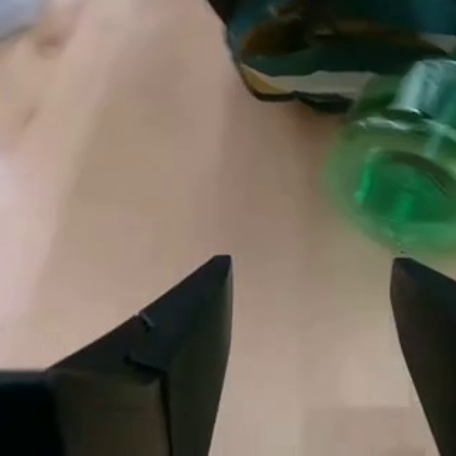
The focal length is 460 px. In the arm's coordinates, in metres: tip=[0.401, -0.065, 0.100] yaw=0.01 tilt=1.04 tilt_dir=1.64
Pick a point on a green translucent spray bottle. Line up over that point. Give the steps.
Green translucent spray bottle: at (425, 160)
Where the gripper would land: (324, 404)
Error right in the picture ≈ 0.048 m
Error up in the picture ≈ 0.077 m
Picture right, in the arm's axes = (cos(yaw), sin(yaw)) = (cos(0.01), sin(0.01)) = (1.000, 0.010)
Picture up, in the arm's axes = (-sin(yaw), cos(yaw)) = (-0.010, 1.000)
Move = error right × picture right + error up × picture up = 0.048 × (1.000, 0.010) + 0.077 × (-0.010, 1.000) = (0.047, 0.077) m
Goal = tip + move = (0.401, -0.065) + (0.047, 0.077) = (0.448, 0.012) m
Distance to move = √(0.047² + 0.077²) = 0.090 m
Lined up to begin with (within 0.02 m)? 0.090 ≥ 0.02, so no
